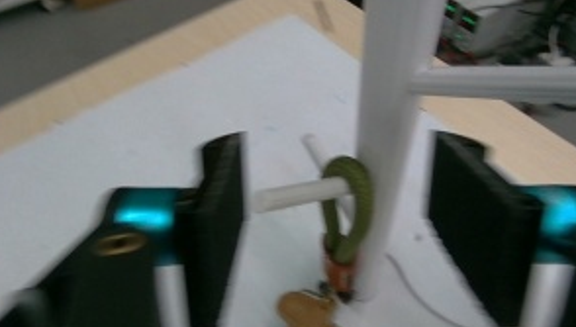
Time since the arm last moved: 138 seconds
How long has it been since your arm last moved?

138 seconds

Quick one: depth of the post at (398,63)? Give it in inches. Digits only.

4.4

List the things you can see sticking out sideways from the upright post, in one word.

Pegs

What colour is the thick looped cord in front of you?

Olive green

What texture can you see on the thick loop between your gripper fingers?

It has a woven, braided-looking texture.

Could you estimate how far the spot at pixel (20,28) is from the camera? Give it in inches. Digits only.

63.4

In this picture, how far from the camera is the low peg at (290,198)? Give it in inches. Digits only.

5.2

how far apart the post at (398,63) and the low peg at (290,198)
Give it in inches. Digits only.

2.0

